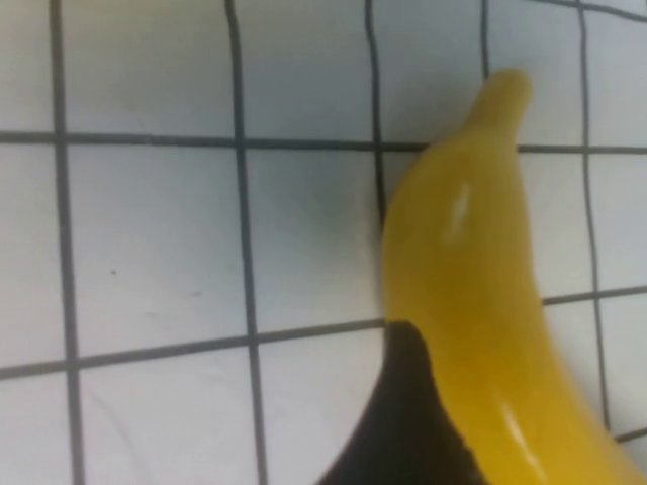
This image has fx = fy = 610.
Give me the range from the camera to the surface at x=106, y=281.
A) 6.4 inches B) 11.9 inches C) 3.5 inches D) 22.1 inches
A
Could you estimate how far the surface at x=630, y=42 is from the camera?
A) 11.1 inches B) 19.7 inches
A
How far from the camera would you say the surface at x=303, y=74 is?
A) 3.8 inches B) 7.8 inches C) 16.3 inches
B
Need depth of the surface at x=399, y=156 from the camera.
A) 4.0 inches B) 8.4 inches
B
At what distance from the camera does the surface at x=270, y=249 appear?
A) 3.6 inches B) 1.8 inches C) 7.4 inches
C
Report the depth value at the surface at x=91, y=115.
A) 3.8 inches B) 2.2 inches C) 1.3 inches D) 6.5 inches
D
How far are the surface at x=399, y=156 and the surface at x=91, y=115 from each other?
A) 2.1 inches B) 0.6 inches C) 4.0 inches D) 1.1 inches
C
